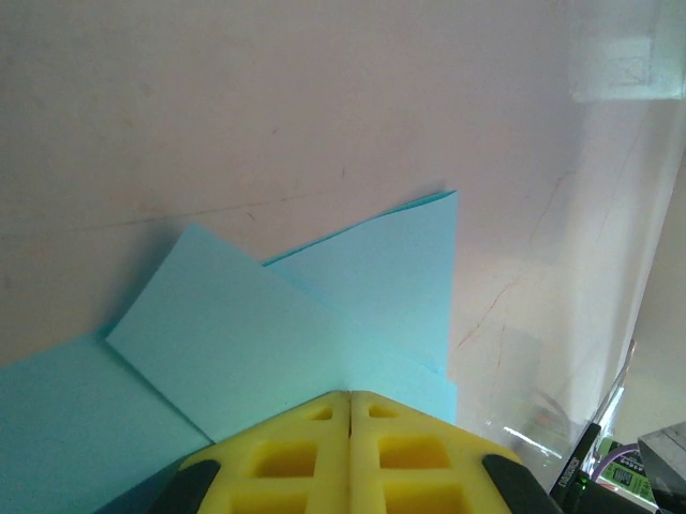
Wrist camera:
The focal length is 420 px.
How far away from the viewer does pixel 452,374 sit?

Maybe 13.6 centimeters.

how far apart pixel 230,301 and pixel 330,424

Around 2.9 centimeters.

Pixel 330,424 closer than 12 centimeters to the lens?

Yes

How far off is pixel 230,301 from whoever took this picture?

I'd say 6.5 centimeters.

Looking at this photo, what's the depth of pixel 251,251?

Around 6.6 centimeters.

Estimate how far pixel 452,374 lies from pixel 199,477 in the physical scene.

My estimate is 9.5 centimeters.

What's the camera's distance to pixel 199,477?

Approximately 5.9 centimeters.

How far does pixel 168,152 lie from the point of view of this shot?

Around 5.3 centimeters.

